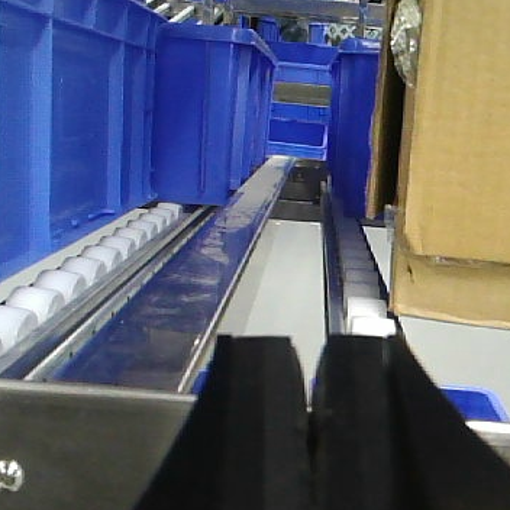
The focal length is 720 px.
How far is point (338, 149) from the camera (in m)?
0.704
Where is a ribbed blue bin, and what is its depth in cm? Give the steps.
Position in the image: (213, 74)
Edge pixels: (208, 203), (217, 26)
Apparent size = sqrt((217 - 208)^2 + (203 - 26)^2) = 177 px
Real size ≈ 16.4 cm
Distance = focal length * real size / apparent size = 720 * 16.4 / 177 = 66.7 cm
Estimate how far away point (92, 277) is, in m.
0.369
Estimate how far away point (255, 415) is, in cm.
9.1
